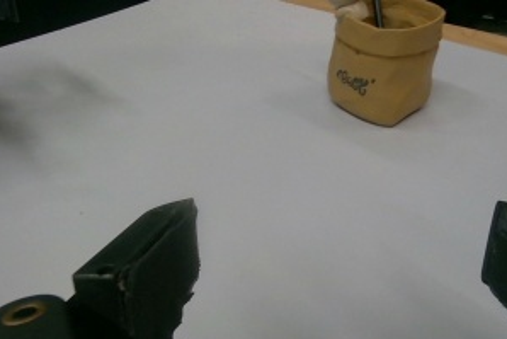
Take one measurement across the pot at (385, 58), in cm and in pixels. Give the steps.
Physical span: about 7.7 cm
Edge pixels: (332, 53), (433, 67)
Span in the image = sqrt((433 - 332)^2 + (67 - 53)^2) = 102 px
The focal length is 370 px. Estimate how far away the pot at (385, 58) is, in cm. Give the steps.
Distance from the camera = focal length * physical span / span in the image = 370 * 7.7 / 102 = 27.9 cm
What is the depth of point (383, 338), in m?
0.175
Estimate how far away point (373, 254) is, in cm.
20.9
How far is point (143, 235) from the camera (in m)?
0.075
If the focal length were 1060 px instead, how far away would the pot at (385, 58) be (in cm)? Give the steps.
Distance from the camera = focal length * physical span / span in the image = 1060 * 7.7 / 102 = 80.0 cm
